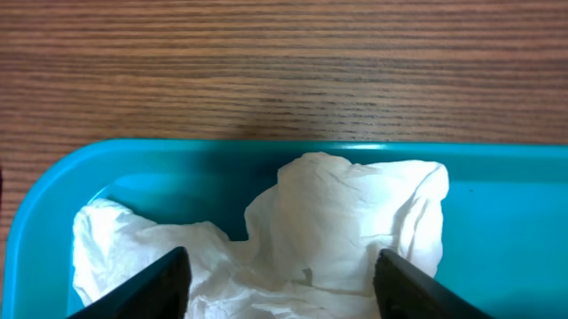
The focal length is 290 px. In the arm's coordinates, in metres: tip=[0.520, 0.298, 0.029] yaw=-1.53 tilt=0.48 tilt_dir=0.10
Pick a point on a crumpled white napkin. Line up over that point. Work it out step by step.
Crumpled white napkin: pixel (337, 230)
Where the gripper would land: (281, 260)
Error right in the image ≈ 0.018 m
Error up in the image ≈ 0.011 m
Image right, in the arm's axes = (cos(yaw), sin(yaw)) = (cos(-1.53), sin(-1.53)) = (0.041, -0.999)
Image up, in the arm's axes = (-sin(yaw), cos(yaw)) = (0.999, 0.041)
Move = error right * image right + error up * image up = 0.018 * (0.041, -0.999) + 0.011 * (0.999, 0.041) = (0.012, -0.018) m
Target = tip + move = (0.520, 0.298) + (0.012, -0.018) = (0.532, 0.280) m
Distance to move = sqrt(0.012^2 + (-0.018)^2) = 0.022 m
Lined up already (within 0.02 m)? 0.022 >= 0.02, so no
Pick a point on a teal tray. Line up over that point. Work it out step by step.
Teal tray: pixel (497, 221)
Where the gripper would land: (281, 260)
Error right in the image ≈ 0.090 m
Error up in the image ≈ 0.010 m
Image right, in the arm's axes = (cos(yaw), sin(yaw)) = (cos(-1.53), sin(-1.53)) = (0.041, -0.999)
Image up, in the arm's axes = (-sin(yaw), cos(yaw)) = (0.999, 0.041)
Move = error right * image right + error up * image up = 0.090 * (0.041, -0.999) + 0.010 * (0.999, 0.041) = (0.014, -0.089) m
Target = tip + move = (0.520, 0.298) + (0.014, -0.089) = (0.534, 0.209) m
Distance to move = sqrt(0.014^2 + (-0.089)^2) = 0.090 m
Lined up already (within 0.02 m)? 0.090 >= 0.02, so no
